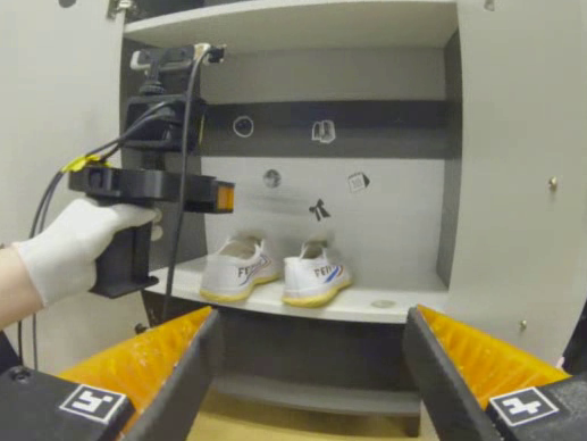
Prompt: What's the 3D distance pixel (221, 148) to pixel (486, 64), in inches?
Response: Approx. 22.5 in

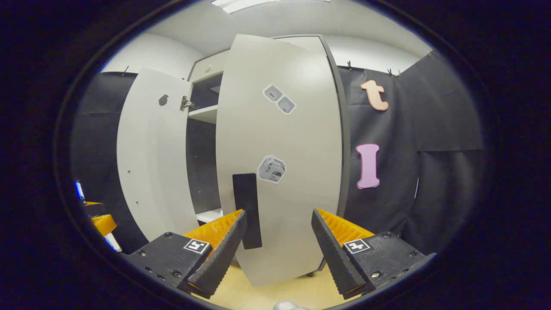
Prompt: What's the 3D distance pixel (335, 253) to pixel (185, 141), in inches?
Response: Approx. 20.8 in

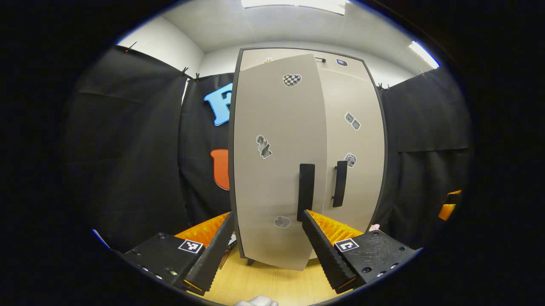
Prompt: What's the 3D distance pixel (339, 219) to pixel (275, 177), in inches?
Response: Approx. 9.0 in

